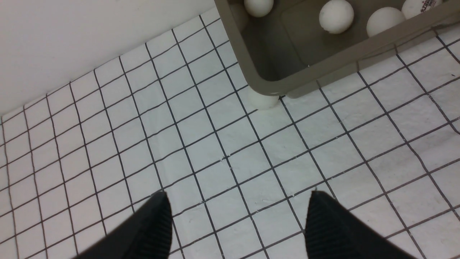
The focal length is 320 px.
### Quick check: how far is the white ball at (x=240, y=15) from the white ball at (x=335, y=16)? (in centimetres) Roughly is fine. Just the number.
11

